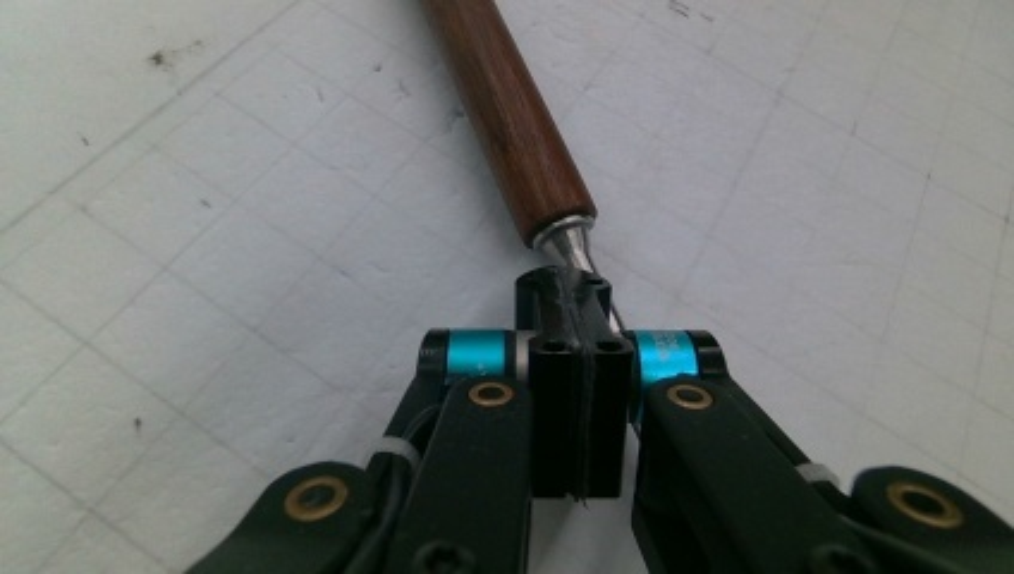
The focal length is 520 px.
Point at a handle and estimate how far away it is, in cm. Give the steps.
Pixel: (510, 123)
Endpoints: (474, 124), (539, 94)
Span in the image = sqrt((539 - 474)**2 + (124 - 94)**2) = 72 px
True span ~ 1.4 cm
Depth = focal length * true span / span in the image = 520 * 1.4 / 72 = 10.1 cm
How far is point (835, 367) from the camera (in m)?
0.119
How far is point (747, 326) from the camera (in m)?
0.120
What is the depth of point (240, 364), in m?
0.101
